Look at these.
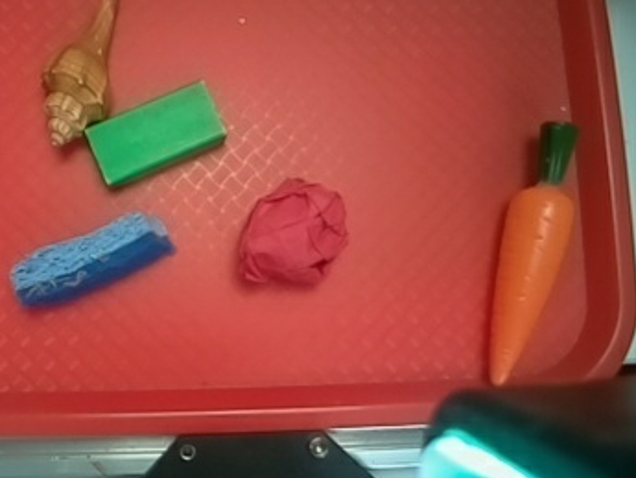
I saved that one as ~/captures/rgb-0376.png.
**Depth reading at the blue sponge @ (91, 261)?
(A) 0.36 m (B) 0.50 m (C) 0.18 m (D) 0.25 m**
(D)

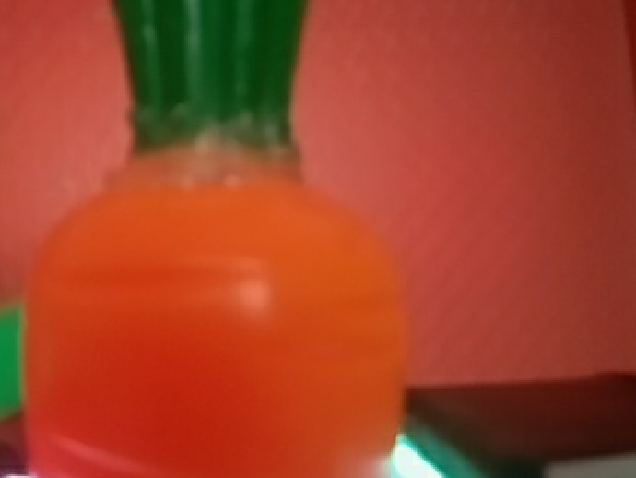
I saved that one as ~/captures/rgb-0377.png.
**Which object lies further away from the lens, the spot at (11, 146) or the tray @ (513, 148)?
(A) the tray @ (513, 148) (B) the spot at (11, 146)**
(A)

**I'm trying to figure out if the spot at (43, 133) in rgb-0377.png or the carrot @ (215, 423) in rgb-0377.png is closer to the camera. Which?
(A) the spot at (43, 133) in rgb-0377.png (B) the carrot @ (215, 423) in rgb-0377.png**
(B)

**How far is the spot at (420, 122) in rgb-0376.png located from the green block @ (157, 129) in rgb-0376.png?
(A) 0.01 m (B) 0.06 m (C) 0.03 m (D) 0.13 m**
(D)

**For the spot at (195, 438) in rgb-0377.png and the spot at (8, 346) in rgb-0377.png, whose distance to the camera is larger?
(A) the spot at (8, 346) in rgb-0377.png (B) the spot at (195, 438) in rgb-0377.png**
(A)

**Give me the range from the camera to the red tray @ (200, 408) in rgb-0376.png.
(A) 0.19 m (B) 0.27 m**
(B)

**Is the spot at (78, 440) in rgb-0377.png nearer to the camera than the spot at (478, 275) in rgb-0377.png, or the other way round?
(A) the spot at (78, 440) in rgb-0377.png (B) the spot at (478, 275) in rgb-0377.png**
(A)

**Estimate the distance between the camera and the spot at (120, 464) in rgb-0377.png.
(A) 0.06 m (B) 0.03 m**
(A)

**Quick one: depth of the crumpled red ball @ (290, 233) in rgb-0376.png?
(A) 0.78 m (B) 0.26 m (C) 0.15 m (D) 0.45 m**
(B)

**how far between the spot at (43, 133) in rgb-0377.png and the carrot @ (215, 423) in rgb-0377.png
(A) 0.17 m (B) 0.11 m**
(A)

